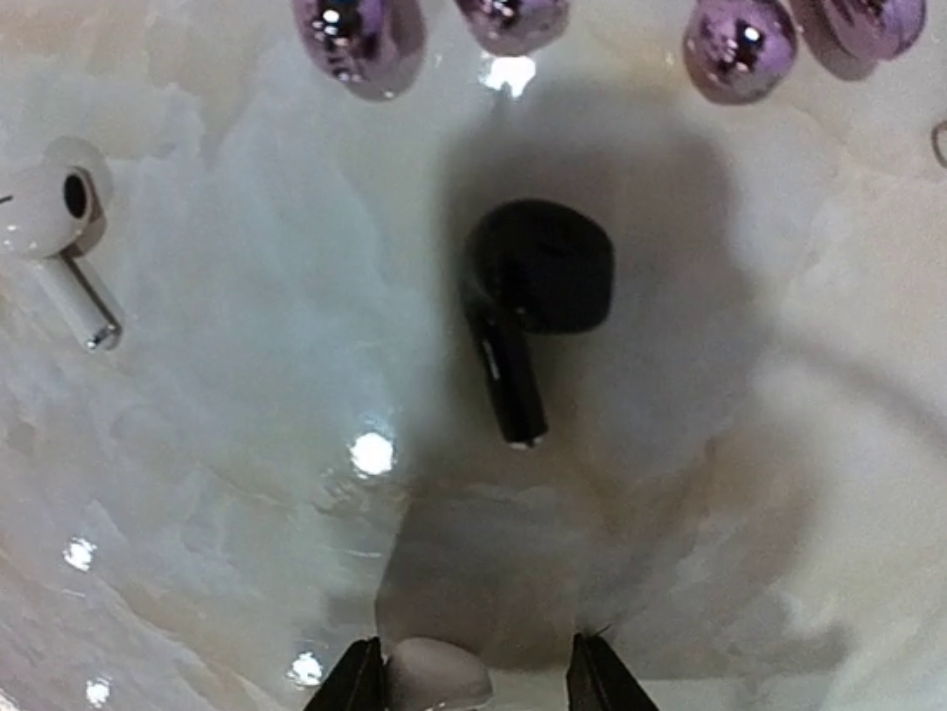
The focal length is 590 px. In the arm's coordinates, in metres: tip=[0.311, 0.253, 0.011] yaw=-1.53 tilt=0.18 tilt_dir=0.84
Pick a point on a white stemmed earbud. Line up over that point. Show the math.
White stemmed earbud: pixel (49, 225)
Where the gripper would land: (476, 666)
Gap right in the picture ≈ -0.061 m
Gap up in the picture ≈ 0.078 m
Picture right, in the arm's axes = (cos(yaw), sin(yaw)) = (cos(-1.53), sin(-1.53)) = (0.041, -0.999)
Picture up, in the arm's axes = (-sin(yaw), cos(yaw)) = (0.999, 0.041)
Move = gap right × picture right + gap up × picture up = -0.061 × (0.041, -0.999) + 0.078 × (0.999, 0.041) = (0.075, 0.064) m
New position = tip + move = (0.311, 0.253) + (0.075, 0.064) = (0.386, 0.317) m
Distance to move = √(0.075² + 0.064²) = 0.099 m
Lined up already (within 0.02 m)? 0.099 ≥ 0.02, so no
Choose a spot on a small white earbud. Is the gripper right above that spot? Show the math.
Small white earbud: pixel (438, 682)
Where the gripper would land: (476, 666)
Gap right in the picture ≈ -0.006 m
Gap up in the picture ≈ 0.000 m
Picture right, in the arm's axes = (cos(yaw), sin(yaw)) = (cos(-1.53), sin(-1.53)) = (0.041, -0.999)
Picture up, in the arm's axes = (-sin(yaw), cos(yaw)) = (0.999, 0.041)
Move = gap right × picture right + gap up × picture up = -0.006 × (0.041, -0.999) + 0.000 × (0.999, 0.041) = (0.000, 0.006) m
New position = tip + move = (0.311, 0.253) + (0.000, 0.006) = (0.311, 0.259) m
Distance to move = √(0.000² + 0.006²) = 0.006 m
Lined up (within 0.02 m)? 0.006 < 0.02, so yes
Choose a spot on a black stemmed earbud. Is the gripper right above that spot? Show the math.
Black stemmed earbud: pixel (530, 294)
Where the gripper would land: (476, 666)
Gap right in the picture ≈ 0.009 m
Gap up in the picture ≈ 0.066 m
Picture right, in the arm's axes = (cos(yaw), sin(yaw)) = (cos(-1.53), sin(-1.53)) = (0.041, -0.999)
Picture up, in the arm's axes = (-sin(yaw), cos(yaw)) = (0.999, 0.041)
Move = gap right × picture right + gap up × picture up = 0.009 × (0.041, -0.999) + 0.066 × (0.999, 0.041) = (0.066, -0.006) m
New position = tip + move = (0.311, 0.253) + (0.066, -0.006) = (0.377, 0.247) m
Distance to move = √(0.066² + (-0.006)²) = 0.066 m
Lined up (within 0.02 m)? 0.066 ≥ 0.02, so no
